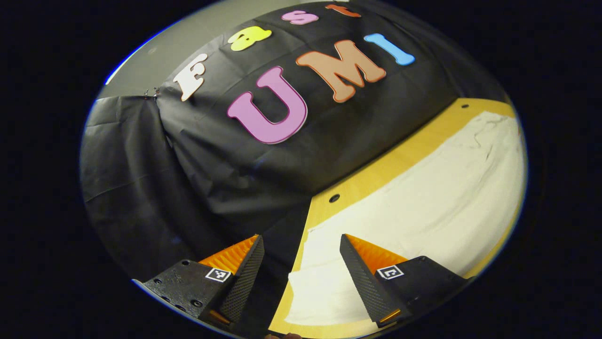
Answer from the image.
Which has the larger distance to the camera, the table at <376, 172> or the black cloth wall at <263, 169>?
The black cloth wall, it's more distant.

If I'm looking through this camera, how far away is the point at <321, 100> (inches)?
24.8 inches or so.

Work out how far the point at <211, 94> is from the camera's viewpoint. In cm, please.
60.5 centimeters.

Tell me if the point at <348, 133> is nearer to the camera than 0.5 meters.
no

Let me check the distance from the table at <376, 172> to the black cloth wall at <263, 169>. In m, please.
~0.542 meters

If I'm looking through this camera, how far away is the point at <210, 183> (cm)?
Roughly 75.8 centimeters.

